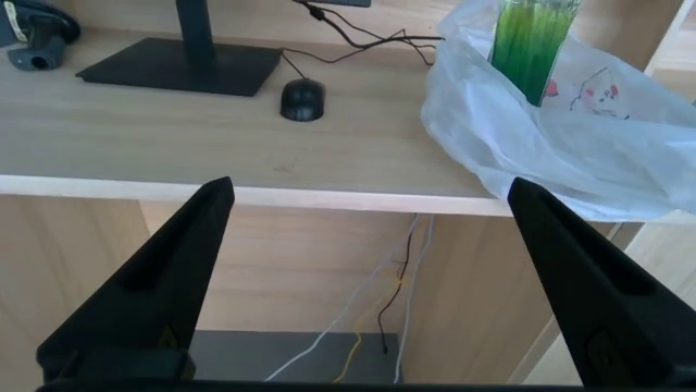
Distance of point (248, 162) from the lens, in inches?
approx. 12.7 in
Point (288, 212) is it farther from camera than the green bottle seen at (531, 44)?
yes
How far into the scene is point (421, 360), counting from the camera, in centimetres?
approx. 91.4 cm
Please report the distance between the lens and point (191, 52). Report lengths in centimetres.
approx. 50.9 cm
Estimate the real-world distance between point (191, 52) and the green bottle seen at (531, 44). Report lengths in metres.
approx. 0.446 m
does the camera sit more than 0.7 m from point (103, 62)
no
